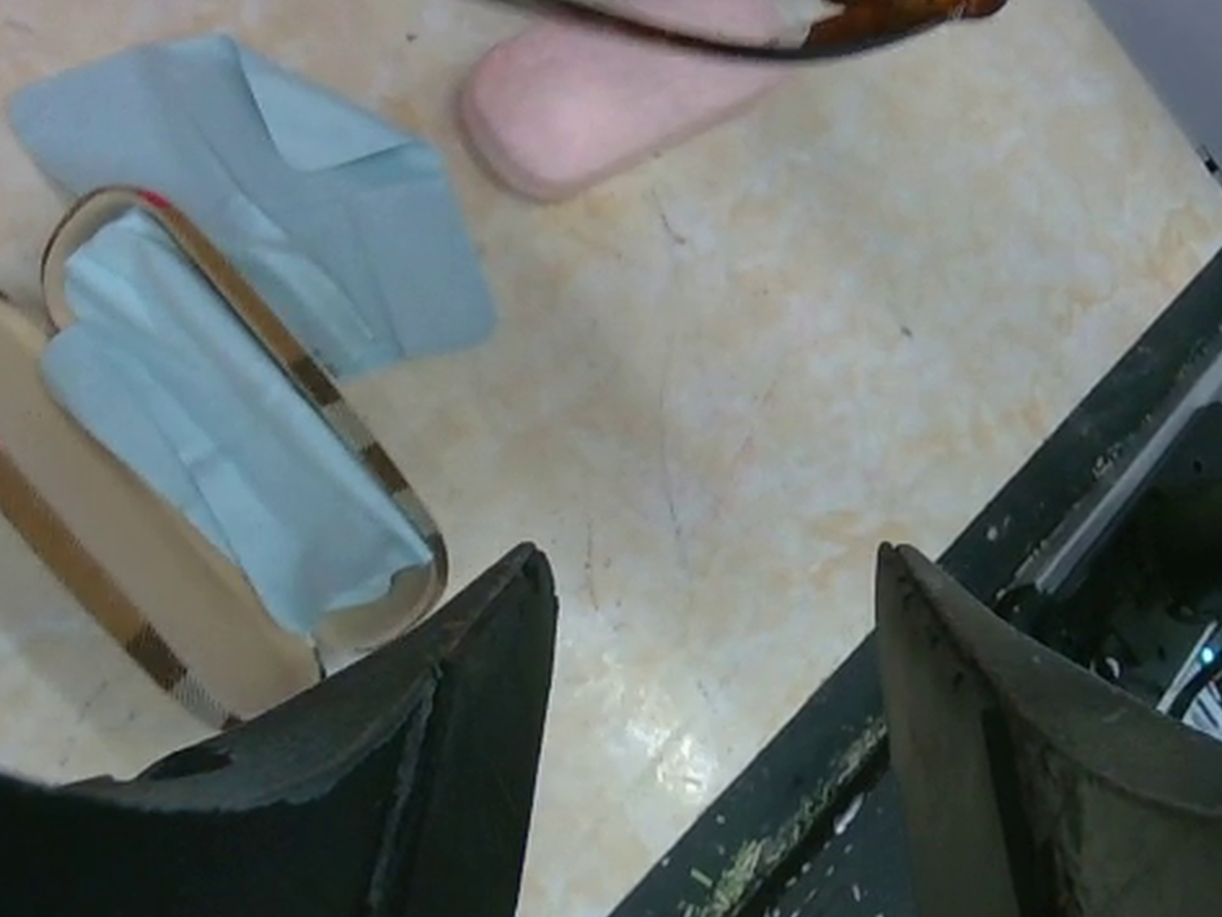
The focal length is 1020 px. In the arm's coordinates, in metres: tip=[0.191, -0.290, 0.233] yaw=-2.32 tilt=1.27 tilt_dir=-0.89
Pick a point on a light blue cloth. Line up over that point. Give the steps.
Light blue cloth: pixel (330, 208)
Going straight down, the gripper lands at: (443, 716)
Offset right in the picture ≈ -0.061 m
Offset up in the picture ≈ 0.176 m
Picture right, in the arm's axes = (cos(yaw), sin(yaw)) = (cos(-2.32), sin(-2.32)) = (-0.681, -0.732)
Picture up, in the arm's axes = (-sin(yaw), cos(yaw)) = (0.732, -0.681)
Move = offset right · picture right + offset up · picture up = -0.061 · (-0.681, -0.732) + 0.176 · (0.732, -0.681) = (0.170, -0.075) m
Target = tip + move = (0.191, -0.290) + (0.170, -0.075) = (0.361, -0.365) m
Length of the move = √(0.170² + (-0.075)²) = 0.186 m
Already lined up (within 0.02 m)? 0.186 ≥ 0.02, so no
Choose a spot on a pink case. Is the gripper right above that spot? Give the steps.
Pink case: pixel (568, 104)
Going straight down, the gripper lands at: (443, 716)
Offset right in the picture ≈ 0.017 m
Offset up in the picture ≈ 0.222 m
Picture right, in the arm's axes = (cos(yaw), sin(yaw)) = (cos(-2.32), sin(-2.32)) = (-0.681, -0.732)
Picture up, in the arm's axes = (-sin(yaw), cos(yaw)) = (0.732, -0.681)
Move = offset right · picture right + offset up · picture up = 0.017 · (-0.681, -0.732) + 0.222 · (0.732, -0.681) = (0.151, -0.164) m
Target = tip + move = (0.191, -0.290) + (0.151, -0.164) = (0.342, -0.454) m
Length of the move = √(0.151² + (-0.164)²) = 0.223 m
Lined up (within 0.02 m)? 0.223 ≥ 0.02, so no
